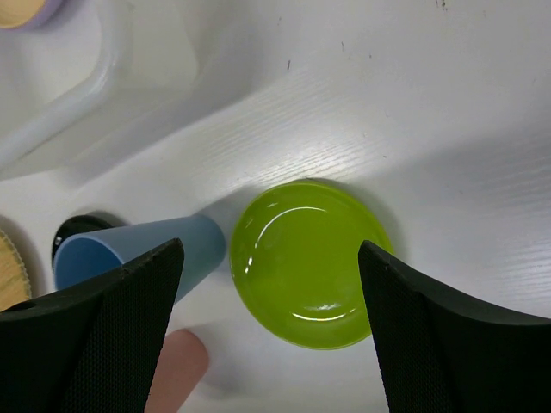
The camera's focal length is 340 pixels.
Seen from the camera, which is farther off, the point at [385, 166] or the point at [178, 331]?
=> The point at [178, 331] is more distant.
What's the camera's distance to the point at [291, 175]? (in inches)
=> Roughly 11.8 inches.
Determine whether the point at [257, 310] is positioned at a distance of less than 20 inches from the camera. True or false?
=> True.
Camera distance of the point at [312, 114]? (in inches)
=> It's 11.1 inches away.
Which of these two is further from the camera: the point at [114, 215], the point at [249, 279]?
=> My answer is the point at [114, 215].
